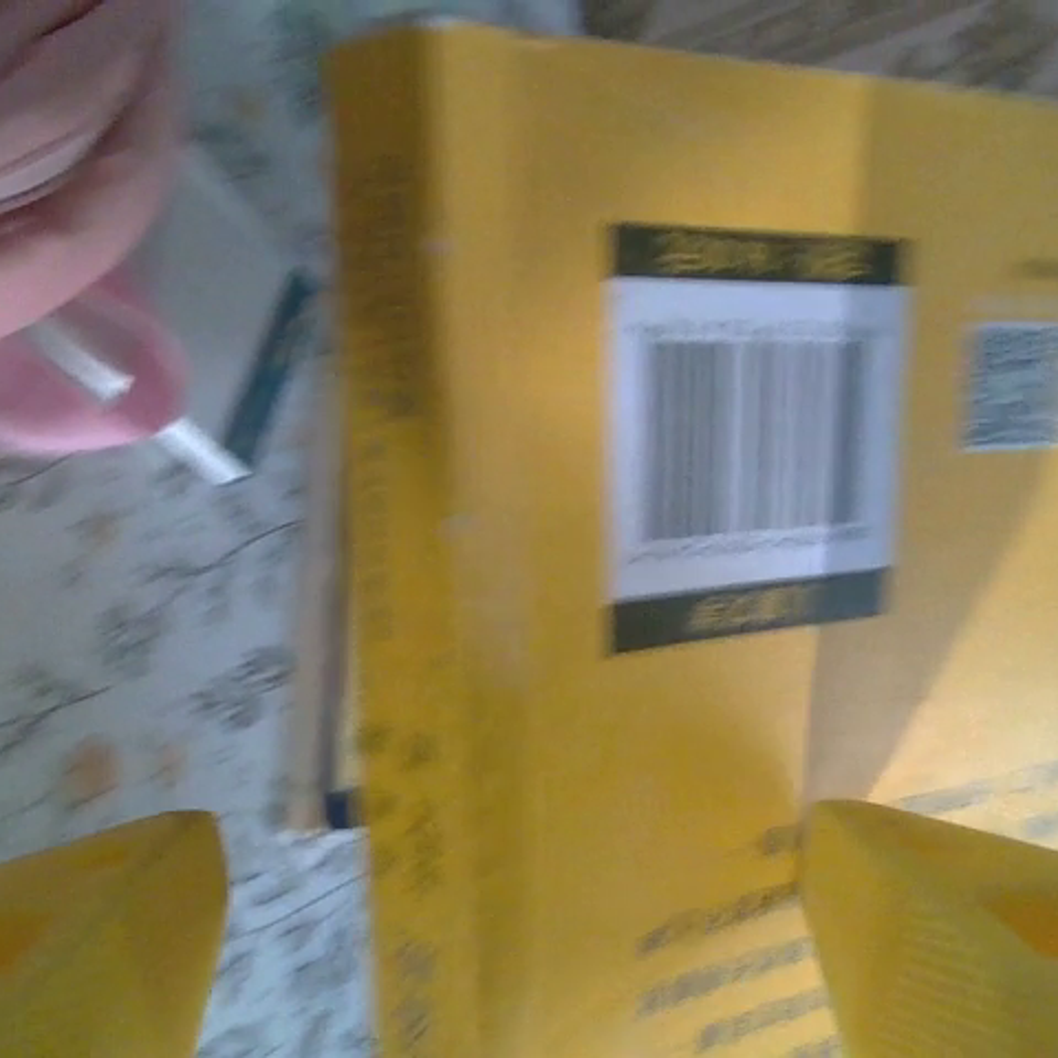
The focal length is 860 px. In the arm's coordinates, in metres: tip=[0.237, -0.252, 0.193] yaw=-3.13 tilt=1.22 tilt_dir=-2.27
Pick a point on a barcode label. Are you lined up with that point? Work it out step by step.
Barcode label: at (754, 437)
Going straight down, the gripper lands at: (517, 844)
Gap right in the picture ≈ -0.008 m (measured parallel to the ground, though from here the point appears right of the landing spot)
Gap up in the picture ≈ 0.038 m
Picture right, in the arm's axes = (cos(yaw), sin(yaw)) = (cos(-3.13), sin(-3.13)) = (-1.000, -0.012)
Picture up, in the arm's axes = (-sin(yaw), cos(yaw)) = (0.012, -1.000)
Move = gap right * picture right + gap up * picture up = -0.008 * (-1.000, -0.012) + 0.038 * (0.012, -1.000) = (0.008, -0.038) m
Goal = tip + move = (0.237, -0.252) + (0.008, -0.038) = (0.245, -0.290) m
Length of the move = sqrt(0.008^2 + (-0.038)^2) = 0.039 m
Lined up (within 0.02 m)? 0.039 >= 0.02, so no
